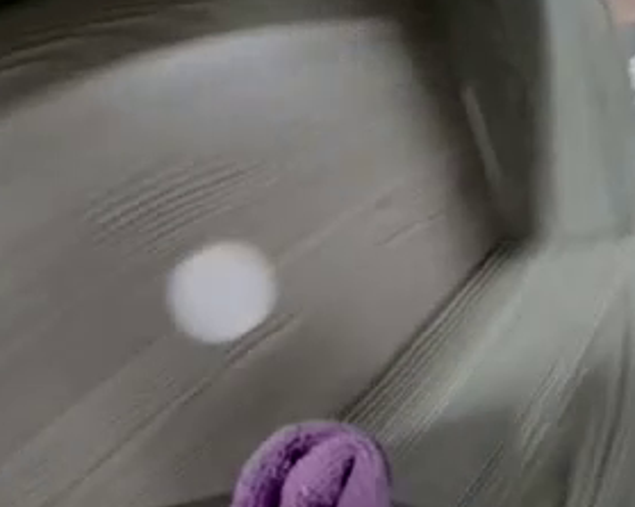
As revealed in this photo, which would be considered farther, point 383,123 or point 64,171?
point 383,123

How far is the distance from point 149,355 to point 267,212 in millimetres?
92

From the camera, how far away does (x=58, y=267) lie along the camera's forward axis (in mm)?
114

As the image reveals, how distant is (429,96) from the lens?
0.283 metres

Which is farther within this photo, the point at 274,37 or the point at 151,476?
the point at 274,37

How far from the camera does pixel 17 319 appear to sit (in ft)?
0.332

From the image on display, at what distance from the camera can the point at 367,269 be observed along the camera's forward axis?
226 millimetres

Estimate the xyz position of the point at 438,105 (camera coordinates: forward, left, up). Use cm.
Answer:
(29.1, -10.3, 12.9)

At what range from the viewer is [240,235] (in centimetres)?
16.8

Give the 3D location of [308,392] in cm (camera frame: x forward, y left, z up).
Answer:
(19.1, 0.4, -8.2)

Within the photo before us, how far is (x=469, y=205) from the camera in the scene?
1.040 ft

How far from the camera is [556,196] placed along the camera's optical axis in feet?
0.981

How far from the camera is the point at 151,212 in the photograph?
14.0 centimetres

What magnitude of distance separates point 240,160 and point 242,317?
0.079 m

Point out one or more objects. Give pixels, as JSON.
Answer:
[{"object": "purple cloth", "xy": [310, 492]}]

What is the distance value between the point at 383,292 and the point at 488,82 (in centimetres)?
21.9

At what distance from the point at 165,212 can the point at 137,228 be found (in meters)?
0.014

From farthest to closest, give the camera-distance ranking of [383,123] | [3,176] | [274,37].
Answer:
[383,123] → [274,37] → [3,176]
